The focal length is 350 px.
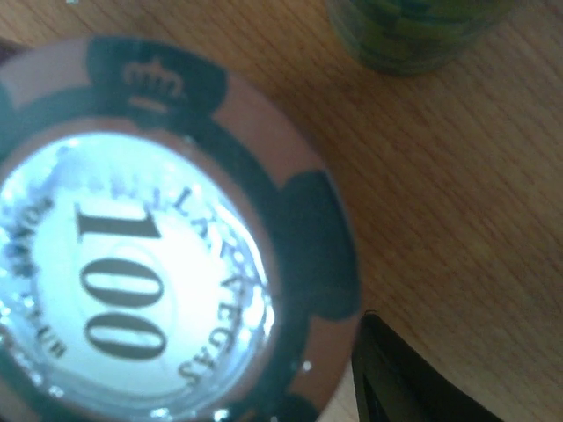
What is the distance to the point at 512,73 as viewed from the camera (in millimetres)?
80

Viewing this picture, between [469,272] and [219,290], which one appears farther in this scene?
[469,272]

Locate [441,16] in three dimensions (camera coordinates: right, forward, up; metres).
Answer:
(0.023, 0.049, 0.028)

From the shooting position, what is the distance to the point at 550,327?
88 millimetres

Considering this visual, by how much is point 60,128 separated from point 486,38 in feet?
0.30

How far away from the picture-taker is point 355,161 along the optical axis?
3.53 inches

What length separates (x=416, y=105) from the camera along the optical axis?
0.09 meters

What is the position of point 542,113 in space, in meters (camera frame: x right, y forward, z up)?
(0.062, 0.081, 0.023)

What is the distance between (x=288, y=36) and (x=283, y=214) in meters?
0.08

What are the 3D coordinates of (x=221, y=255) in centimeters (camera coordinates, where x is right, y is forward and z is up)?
(-0.5, 2.7, -0.3)

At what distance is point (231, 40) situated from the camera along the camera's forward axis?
0.294 ft

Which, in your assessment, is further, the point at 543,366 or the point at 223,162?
the point at 543,366

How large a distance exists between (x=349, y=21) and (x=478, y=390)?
0.328 ft

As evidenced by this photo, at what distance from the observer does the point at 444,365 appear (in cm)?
9.5

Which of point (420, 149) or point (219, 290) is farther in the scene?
point (420, 149)

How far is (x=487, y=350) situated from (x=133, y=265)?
9.9 centimetres

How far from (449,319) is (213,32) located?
3.90 inches

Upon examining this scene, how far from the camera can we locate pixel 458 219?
8.8cm

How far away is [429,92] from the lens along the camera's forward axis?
8.4 centimetres

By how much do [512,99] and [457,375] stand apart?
74 mm

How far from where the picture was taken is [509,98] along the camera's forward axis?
8.1 centimetres
